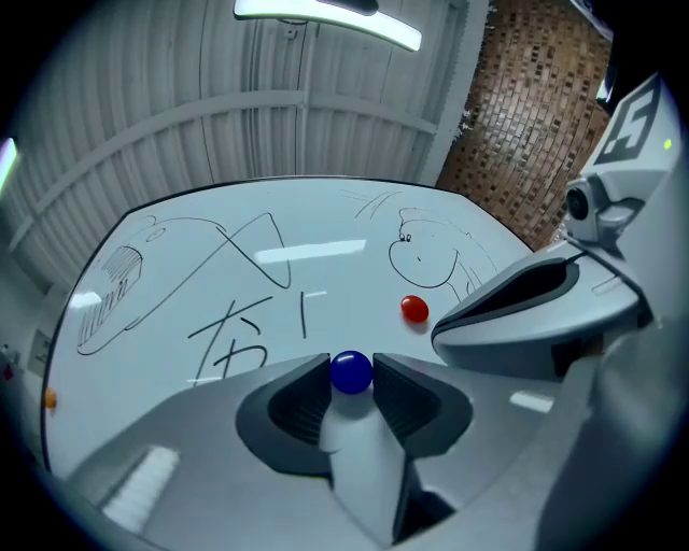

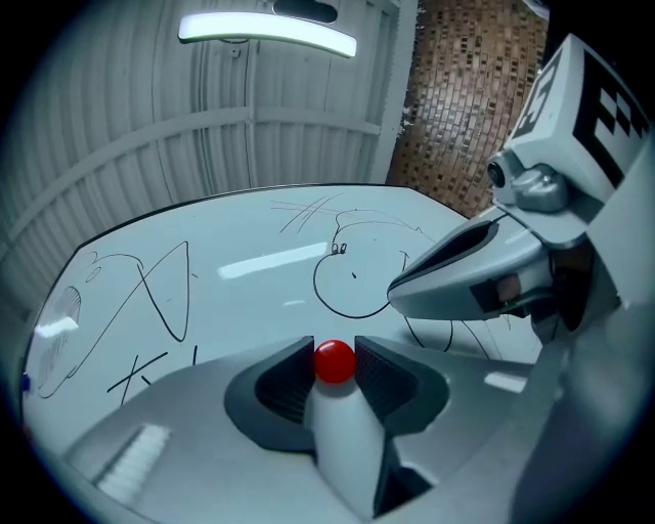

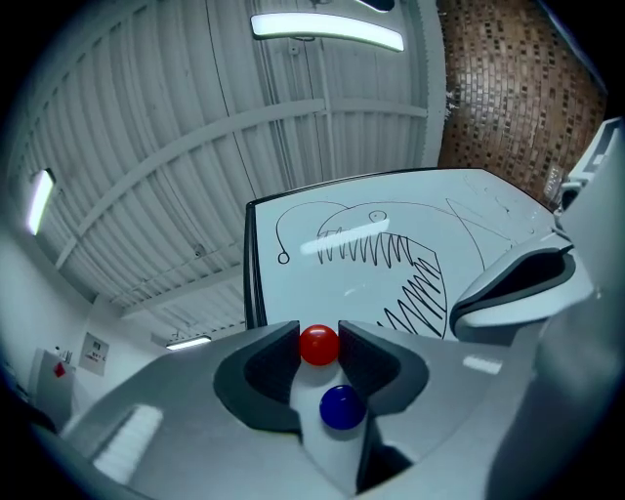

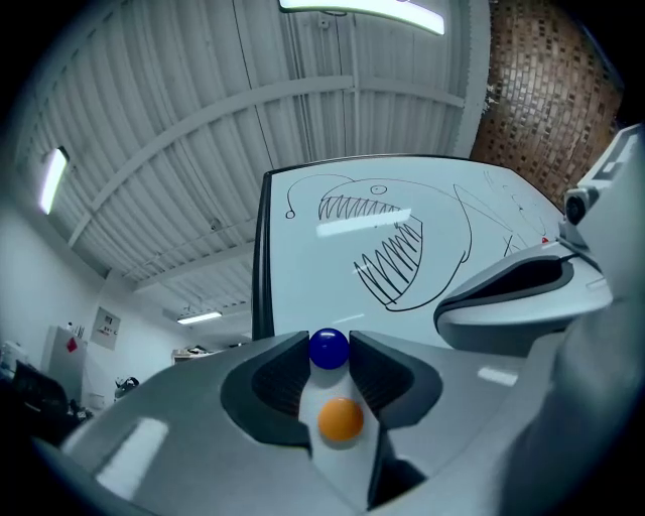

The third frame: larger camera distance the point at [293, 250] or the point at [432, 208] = The point at [432, 208].
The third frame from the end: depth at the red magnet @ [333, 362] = 0.096 m.
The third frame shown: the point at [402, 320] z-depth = 0.103 m.
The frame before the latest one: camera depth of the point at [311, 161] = 1.331 m.
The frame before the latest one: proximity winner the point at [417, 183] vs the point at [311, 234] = The point at [311, 234].
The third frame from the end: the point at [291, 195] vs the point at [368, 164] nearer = The point at [291, 195].
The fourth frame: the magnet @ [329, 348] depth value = 0.099 m.
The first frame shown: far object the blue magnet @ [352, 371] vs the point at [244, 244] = The point at [244, 244].
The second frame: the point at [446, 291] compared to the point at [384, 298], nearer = The point at [446, 291].
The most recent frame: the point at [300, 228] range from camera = 0.189 m.
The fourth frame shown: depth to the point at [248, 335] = 3.050 m.
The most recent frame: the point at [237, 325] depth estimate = 2.794 m.
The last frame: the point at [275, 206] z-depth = 0.228 m.
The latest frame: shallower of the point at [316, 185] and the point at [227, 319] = The point at [316, 185].
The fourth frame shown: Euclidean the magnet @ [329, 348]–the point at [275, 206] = 0.212 m.
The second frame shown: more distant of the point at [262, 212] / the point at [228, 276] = The point at [262, 212].
